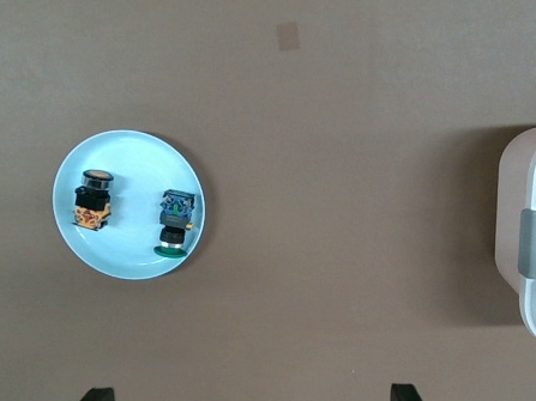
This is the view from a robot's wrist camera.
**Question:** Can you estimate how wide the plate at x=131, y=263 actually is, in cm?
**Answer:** around 18.4 centimetres

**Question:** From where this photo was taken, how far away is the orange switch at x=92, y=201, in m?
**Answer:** around 0.547 metres

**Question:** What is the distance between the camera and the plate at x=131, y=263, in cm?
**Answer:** around 59.3 centimetres

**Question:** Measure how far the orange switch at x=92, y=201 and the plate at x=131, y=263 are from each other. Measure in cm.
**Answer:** around 9.5 centimetres

